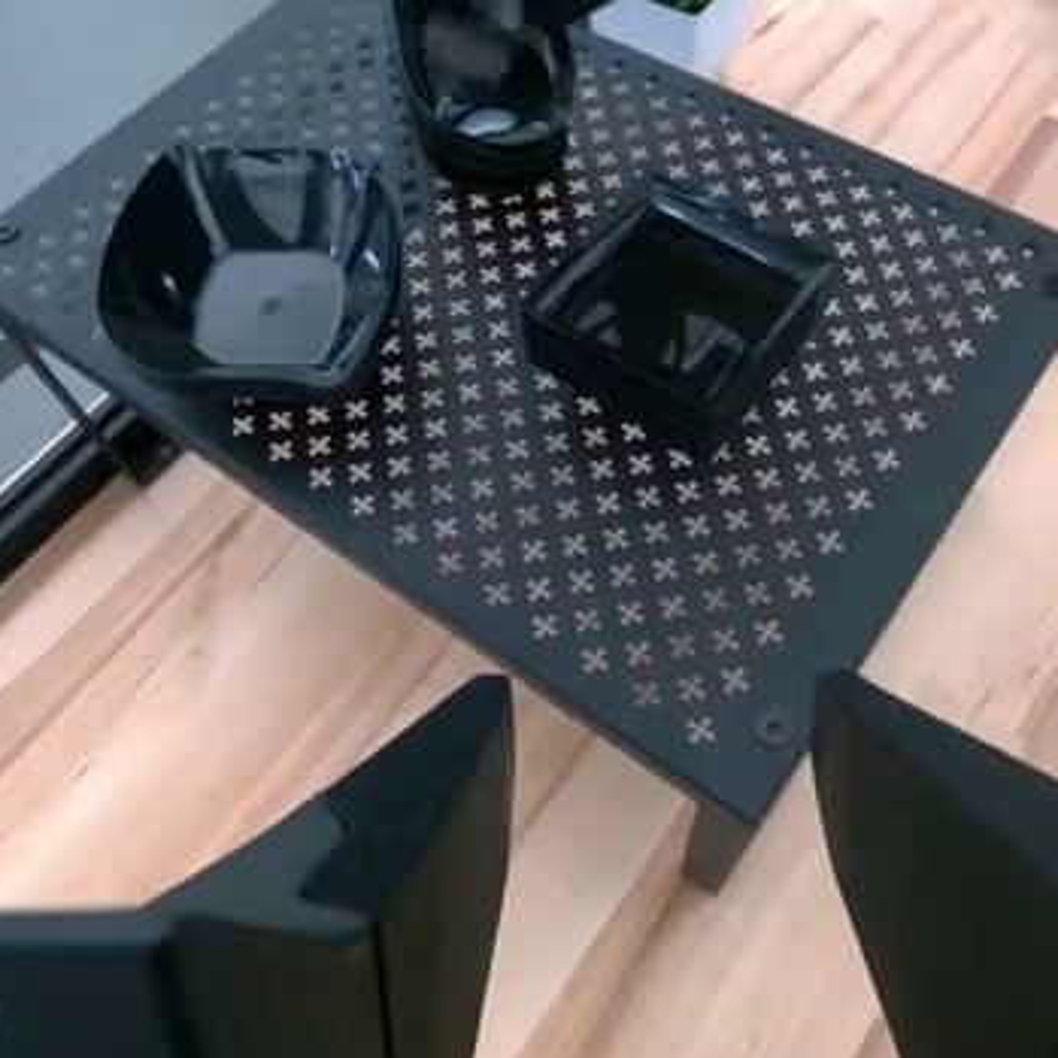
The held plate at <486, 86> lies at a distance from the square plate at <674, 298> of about 0.11 meters.
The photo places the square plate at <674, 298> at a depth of 0.27 meters.
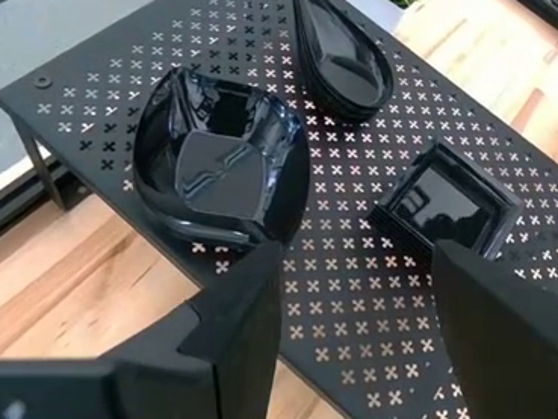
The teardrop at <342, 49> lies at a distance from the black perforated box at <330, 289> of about 0.14 meters.
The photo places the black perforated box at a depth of 0.25 meters.
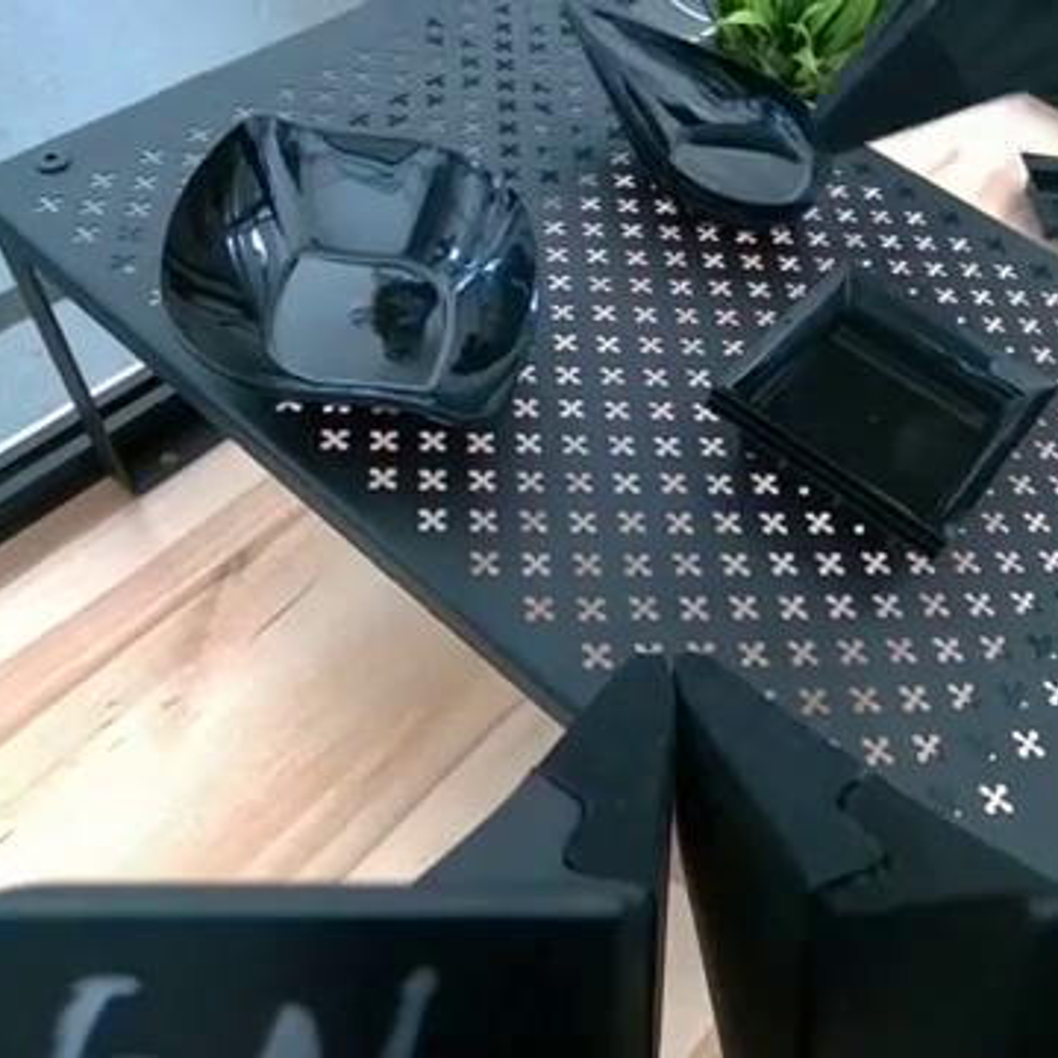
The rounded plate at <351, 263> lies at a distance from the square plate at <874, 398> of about 0.14 meters.
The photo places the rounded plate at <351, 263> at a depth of 0.24 meters.
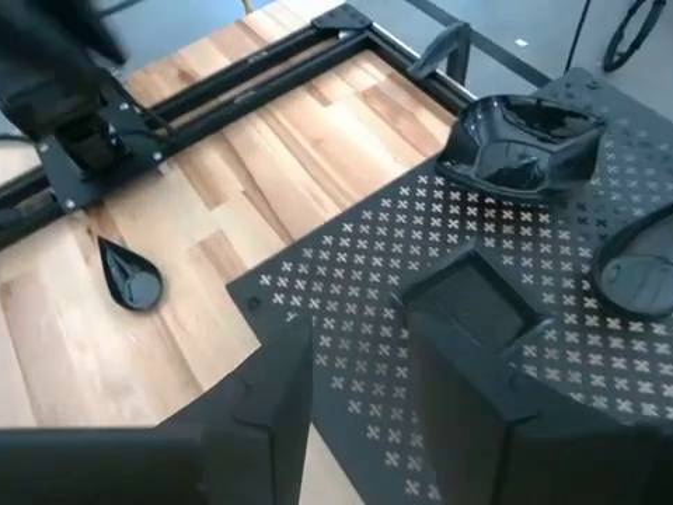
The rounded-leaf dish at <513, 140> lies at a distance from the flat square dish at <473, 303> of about 0.12 meters.
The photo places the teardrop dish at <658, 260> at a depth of 0.24 meters.
